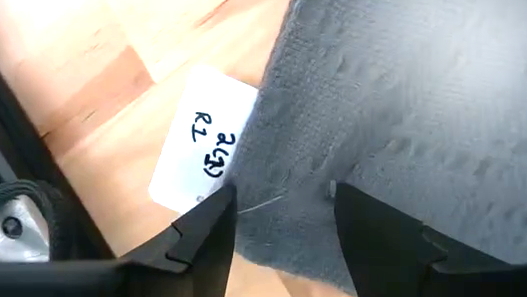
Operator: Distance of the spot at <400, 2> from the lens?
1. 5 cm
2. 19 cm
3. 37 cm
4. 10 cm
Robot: 4. 10 cm
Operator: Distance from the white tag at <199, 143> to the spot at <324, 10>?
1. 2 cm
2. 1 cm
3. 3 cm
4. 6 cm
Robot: 4. 6 cm
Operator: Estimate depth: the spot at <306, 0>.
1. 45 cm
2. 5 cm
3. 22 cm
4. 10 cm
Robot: 4. 10 cm
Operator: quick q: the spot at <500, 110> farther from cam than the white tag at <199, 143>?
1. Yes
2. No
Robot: 2. No
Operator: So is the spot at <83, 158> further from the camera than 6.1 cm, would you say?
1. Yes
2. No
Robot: 1. Yes
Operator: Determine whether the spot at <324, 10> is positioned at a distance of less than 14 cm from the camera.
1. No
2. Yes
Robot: 2. Yes
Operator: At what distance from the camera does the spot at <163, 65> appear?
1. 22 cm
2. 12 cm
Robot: 2. 12 cm
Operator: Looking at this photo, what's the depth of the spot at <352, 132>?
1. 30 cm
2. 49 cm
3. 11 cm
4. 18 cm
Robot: 3. 11 cm
